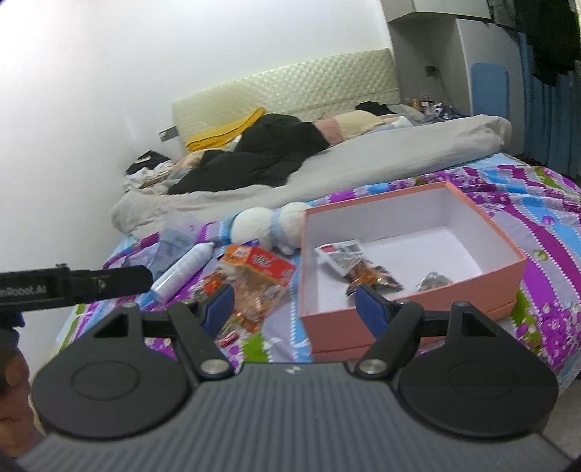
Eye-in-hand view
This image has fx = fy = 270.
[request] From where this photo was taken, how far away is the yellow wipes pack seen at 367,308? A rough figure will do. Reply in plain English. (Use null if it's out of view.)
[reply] null
[request] In this photo, does the point at 377,152 lie less than 21 inches from the point the shot was taken from? Reply YES or NO.
[reply] NO
[request] which is deeper the pink open box seen at 464,292 or the point at 341,17
Reply in plain English. (Use null if it's out of view.)
[reply] The point at 341,17, I'd say.
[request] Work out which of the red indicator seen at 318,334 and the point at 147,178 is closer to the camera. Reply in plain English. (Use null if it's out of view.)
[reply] null
[request] Need to know how much deeper the point at 486,167 is than the white-and-blue plush toy seen at 269,225. A rough figure will do. Reply in plain English. (Use null if it's out of view.)
[reply] I'd say 4 inches.
